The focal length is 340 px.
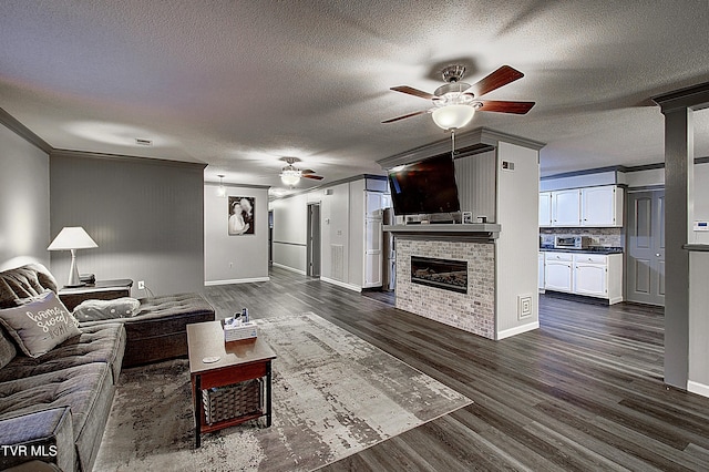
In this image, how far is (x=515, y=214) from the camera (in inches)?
167

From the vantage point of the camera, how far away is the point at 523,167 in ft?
14.1

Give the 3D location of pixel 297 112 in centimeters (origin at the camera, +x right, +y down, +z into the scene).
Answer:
(-55, -118, 322)

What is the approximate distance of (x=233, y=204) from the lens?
7.96 metres

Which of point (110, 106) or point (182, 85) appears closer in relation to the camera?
point (182, 85)

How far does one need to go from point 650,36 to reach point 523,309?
10.6 ft

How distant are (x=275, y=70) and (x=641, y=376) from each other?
4.04 m

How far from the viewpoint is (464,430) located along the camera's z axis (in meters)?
2.22

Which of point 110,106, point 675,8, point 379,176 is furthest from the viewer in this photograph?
point 379,176

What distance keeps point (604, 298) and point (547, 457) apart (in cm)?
506

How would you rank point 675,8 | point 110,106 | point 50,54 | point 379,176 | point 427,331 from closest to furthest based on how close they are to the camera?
point 675,8 → point 50,54 → point 110,106 → point 427,331 → point 379,176

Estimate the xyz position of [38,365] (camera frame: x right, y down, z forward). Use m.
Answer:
(-2.01, 0.82, 2.14)

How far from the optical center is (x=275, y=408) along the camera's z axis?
2477mm

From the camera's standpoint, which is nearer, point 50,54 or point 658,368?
point 50,54

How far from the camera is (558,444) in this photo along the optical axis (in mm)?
2074

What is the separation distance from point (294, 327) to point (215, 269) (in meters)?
4.14

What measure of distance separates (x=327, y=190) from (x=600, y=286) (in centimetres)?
589

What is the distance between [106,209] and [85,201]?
28cm

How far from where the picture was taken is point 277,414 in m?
2.39

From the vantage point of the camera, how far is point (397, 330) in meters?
4.39

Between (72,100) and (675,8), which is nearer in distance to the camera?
(675,8)

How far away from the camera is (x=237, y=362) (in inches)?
83.6

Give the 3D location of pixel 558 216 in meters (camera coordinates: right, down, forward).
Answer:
(4.07, -0.39, 6.71)
